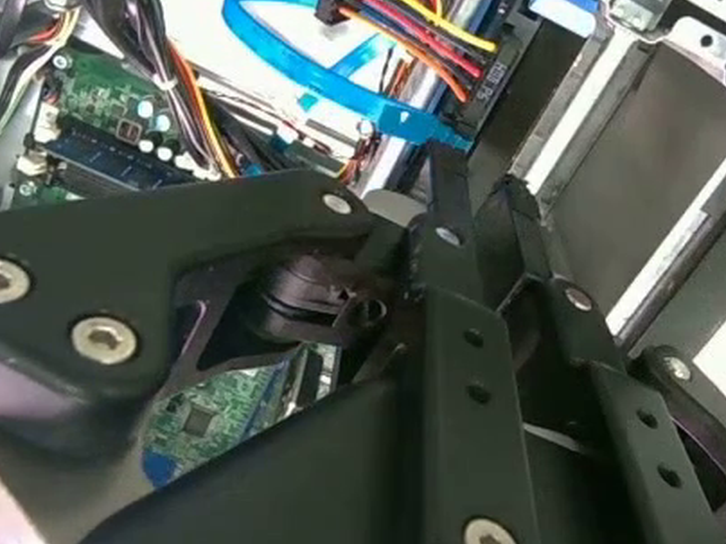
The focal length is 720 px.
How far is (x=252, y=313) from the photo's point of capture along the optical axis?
10.7 cm

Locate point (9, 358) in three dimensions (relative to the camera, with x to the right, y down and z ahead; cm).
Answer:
(-3.1, 0.7, 6.5)

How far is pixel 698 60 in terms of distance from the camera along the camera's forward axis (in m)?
0.180

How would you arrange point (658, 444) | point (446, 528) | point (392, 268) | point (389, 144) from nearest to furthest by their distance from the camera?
point (446, 528), point (658, 444), point (392, 268), point (389, 144)

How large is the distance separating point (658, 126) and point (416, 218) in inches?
7.26

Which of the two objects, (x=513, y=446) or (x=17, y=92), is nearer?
(x=513, y=446)

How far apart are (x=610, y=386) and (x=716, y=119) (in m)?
0.160

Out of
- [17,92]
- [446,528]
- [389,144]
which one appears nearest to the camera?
[446,528]

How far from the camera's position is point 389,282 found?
4.44 inches

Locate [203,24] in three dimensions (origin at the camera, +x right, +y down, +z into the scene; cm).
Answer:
(-7.5, -11.8, 33.9)

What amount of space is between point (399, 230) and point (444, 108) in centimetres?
8.5

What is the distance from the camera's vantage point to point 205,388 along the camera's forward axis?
1.404 ft

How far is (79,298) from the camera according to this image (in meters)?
0.073

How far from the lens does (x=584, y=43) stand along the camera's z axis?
180mm

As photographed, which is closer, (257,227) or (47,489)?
(47,489)

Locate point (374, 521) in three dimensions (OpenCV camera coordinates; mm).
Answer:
(1, 24, 70)

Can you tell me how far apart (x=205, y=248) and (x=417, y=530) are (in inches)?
1.70

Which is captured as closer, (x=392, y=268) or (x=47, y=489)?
(x=47, y=489)

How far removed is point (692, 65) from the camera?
0.260m

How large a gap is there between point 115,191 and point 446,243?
0.280m

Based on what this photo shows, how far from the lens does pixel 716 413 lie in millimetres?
107

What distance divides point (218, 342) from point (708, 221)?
141 millimetres

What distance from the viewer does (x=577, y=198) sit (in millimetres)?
328
